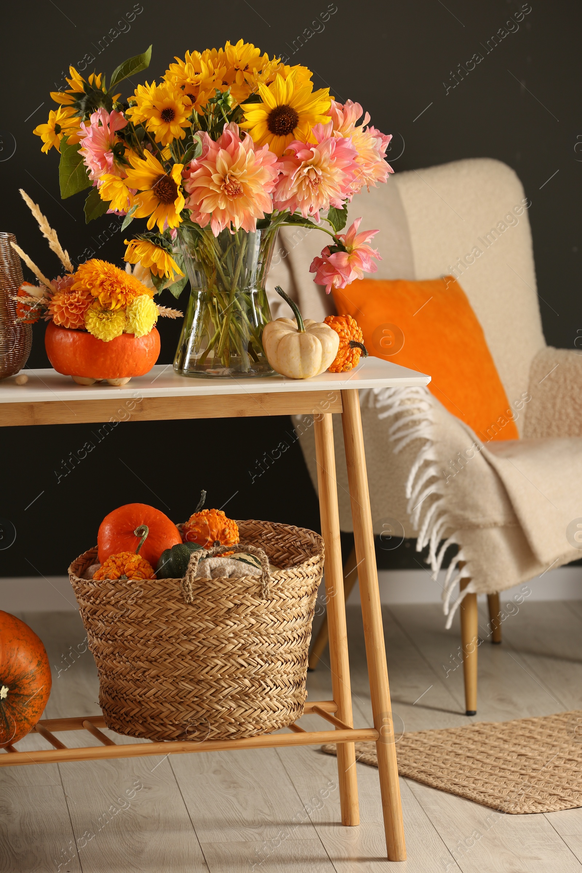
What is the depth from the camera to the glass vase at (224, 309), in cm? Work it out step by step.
Opposite edges: (226, 229), (221, 376)
Real size parallel to the image plane ≈ 22.1 cm
Apparent size = sqrt((226 - 221)^2 + (376 - 229)^2) = 147 px
Focal length ≈ 2380 px
Distance from the camera = focal length * real size / apparent size = 2380 * 22.1 / 147 = 357.8 cm
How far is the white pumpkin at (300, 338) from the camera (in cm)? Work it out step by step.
Opposite edges: (276, 287), (324, 371)
Real size parallel to the image plane ≈ 14.3 cm
Apparent size = sqrt((324 - 276)^2 + (371 - 287)^2) = 97 px
Distance from the camera = focal length * real size / apparent size = 2380 * 14.3 / 97 = 350.9 cm
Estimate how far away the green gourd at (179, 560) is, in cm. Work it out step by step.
Opposite edges: (187, 542), (164, 578)
Real size parallel to the image plane ≈ 6.6 cm
Apparent size = sqrt((187 - 164)^2 + (578 - 542)^2) = 43 px
Distance from the camera = focal length * real size / apparent size = 2380 * 6.6 / 43 = 365.3 cm
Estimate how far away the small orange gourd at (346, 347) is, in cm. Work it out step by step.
Opposite edges: (346, 314), (346, 371)
Real size parallel to the image plane ≈ 8.7 cm
Apparent size = 371 - 314 = 57 px
Distance from the camera = focal length * real size / apparent size = 2380 * 8.7 / 57 = 363.3 cm
